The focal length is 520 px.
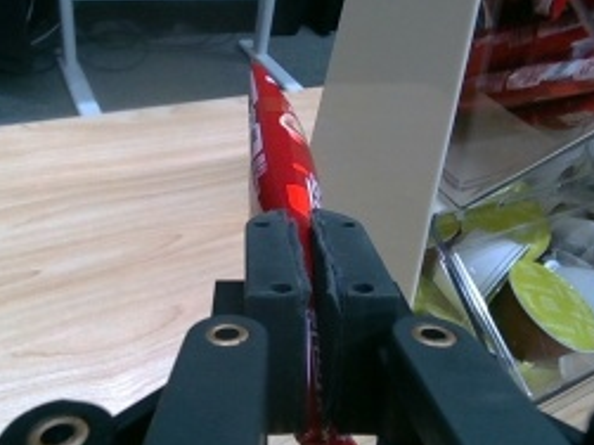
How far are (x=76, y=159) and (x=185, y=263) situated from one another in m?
0.142

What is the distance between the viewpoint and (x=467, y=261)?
10.78 inches

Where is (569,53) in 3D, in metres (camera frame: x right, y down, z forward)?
(0.092, -0.058, 0.185)

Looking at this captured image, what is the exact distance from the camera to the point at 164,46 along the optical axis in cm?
206.2

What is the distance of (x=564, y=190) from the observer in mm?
359

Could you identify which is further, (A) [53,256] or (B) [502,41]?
(A) [53,256]

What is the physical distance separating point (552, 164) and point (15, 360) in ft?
0.902

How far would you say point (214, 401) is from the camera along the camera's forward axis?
5.8 cm

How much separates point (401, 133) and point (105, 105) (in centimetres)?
161.5

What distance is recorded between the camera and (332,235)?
9.9 cm

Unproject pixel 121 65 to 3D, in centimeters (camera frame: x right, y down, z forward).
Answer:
(-66.1, -59.3, 188.3)

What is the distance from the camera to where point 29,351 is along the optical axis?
273 millimetres

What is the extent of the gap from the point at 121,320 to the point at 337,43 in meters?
0.199

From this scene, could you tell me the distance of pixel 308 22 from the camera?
99.32 inches

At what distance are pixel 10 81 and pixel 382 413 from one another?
1925 millimetres

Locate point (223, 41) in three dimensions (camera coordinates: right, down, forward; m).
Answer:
(-0.322, -0.786, 2.212)

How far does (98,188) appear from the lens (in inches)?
15.09

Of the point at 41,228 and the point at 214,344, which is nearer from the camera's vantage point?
the point at 214,344

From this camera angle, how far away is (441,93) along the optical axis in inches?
8.22

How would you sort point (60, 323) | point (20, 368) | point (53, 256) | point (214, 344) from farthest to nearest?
1. point (53, 256)
2. point (60, 323)
3. point (20, 368)
4. point (214, 344)

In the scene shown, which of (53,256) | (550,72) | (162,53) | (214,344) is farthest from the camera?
(162,53)

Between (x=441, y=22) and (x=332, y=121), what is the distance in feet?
0.281

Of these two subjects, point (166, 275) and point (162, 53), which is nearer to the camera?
point (166, 275)
